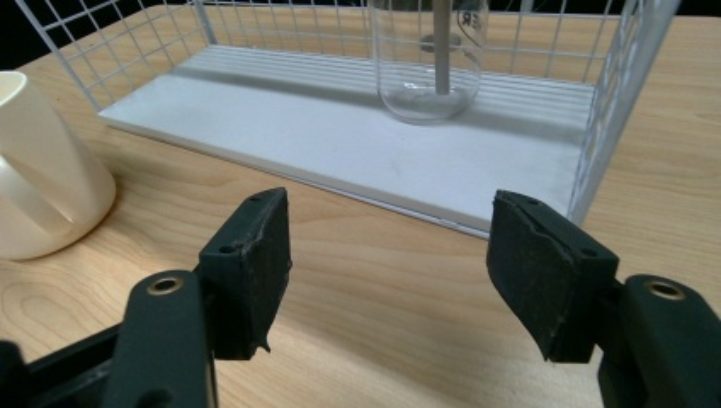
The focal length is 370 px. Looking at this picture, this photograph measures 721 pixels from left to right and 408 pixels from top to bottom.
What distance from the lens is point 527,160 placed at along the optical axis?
21.5 cm

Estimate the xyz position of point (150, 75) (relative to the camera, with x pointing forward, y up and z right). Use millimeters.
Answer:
(425, 148, -242)

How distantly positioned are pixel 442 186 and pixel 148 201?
206mm

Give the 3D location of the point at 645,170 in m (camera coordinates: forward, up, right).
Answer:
(0.219, 0.020, 0.171)

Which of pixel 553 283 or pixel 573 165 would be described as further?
pixel 573 165

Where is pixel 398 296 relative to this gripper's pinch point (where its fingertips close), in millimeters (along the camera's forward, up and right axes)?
(72, -40, 11)

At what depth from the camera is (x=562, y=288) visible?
0.071 meters

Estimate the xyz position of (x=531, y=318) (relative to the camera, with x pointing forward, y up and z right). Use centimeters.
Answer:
(8.1, -2.5, 3.8)

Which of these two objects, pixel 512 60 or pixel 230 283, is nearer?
pixel 230 283

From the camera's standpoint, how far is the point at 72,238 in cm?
23.9

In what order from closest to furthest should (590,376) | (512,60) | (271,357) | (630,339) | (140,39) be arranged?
(630,339), (590,376), (271,357), (512,60), (140,39)

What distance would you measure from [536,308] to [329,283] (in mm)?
129

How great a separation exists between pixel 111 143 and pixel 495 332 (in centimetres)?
34.7

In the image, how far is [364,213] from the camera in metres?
0.226

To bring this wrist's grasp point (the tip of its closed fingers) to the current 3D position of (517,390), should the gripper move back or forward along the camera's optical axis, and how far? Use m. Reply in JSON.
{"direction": "forward", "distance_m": 0.035}

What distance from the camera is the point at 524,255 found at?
84 mm

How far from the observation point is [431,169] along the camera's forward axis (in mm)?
221

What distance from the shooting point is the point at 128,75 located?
0.433 metres

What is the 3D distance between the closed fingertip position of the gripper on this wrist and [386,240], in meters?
0.098

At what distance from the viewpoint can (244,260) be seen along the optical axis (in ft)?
0.229

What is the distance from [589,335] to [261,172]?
235 millimetres

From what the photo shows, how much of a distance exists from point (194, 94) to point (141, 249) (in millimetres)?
169

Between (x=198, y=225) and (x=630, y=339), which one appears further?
(x=198, y=225)

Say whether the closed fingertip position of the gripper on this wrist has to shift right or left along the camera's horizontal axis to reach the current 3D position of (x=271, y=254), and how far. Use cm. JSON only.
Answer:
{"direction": "left", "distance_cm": 2.9}

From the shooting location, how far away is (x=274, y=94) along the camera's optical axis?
0.315m

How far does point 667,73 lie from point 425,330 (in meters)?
0.292

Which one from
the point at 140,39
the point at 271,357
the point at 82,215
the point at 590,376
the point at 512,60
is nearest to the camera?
the point at 590,376
